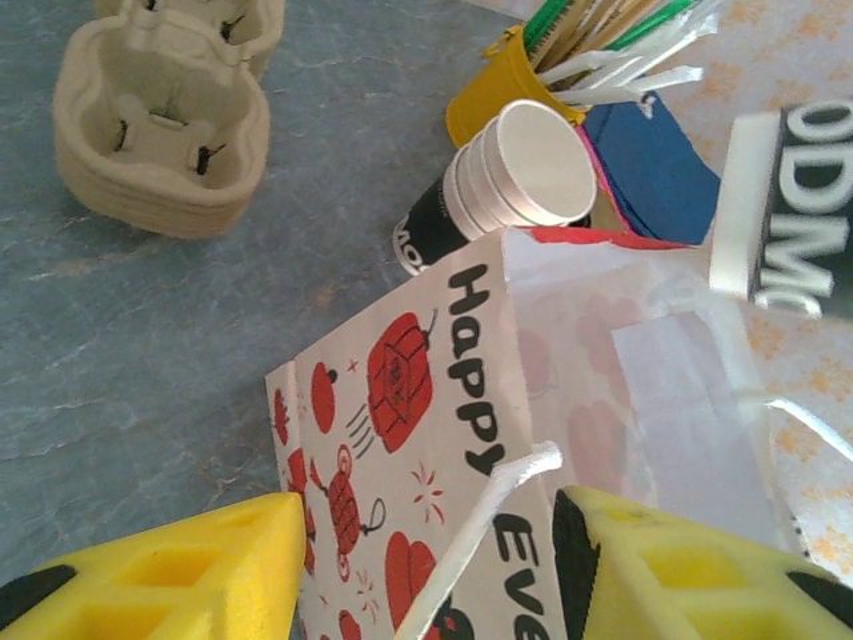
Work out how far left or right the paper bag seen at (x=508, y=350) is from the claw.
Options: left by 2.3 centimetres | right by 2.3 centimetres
right by 2.3 centimetres
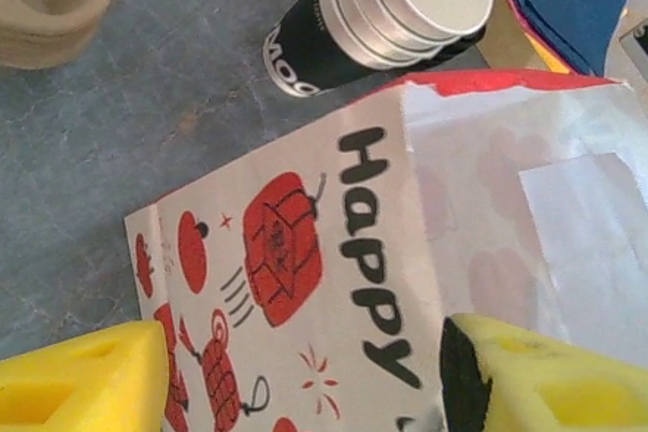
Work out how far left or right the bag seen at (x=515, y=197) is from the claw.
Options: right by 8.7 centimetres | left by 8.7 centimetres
right by 8.7 centimetres
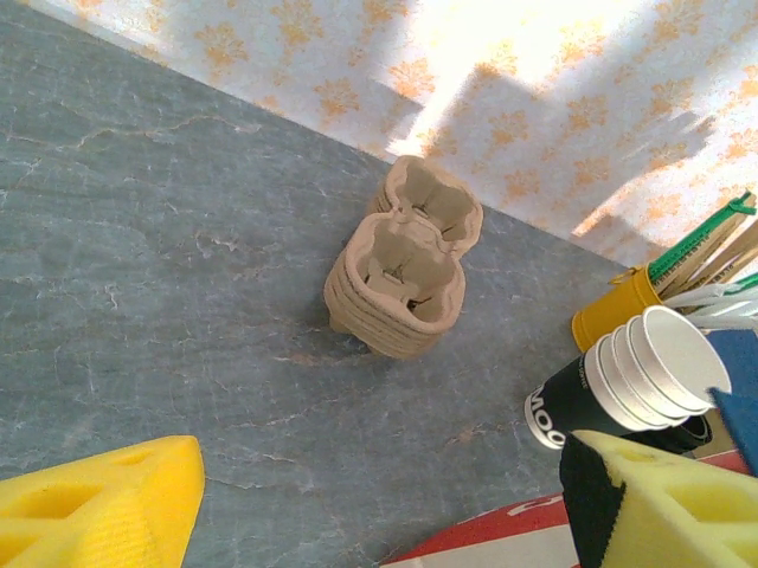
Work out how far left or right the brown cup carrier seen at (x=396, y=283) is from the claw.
Right by 1.5 centimetres
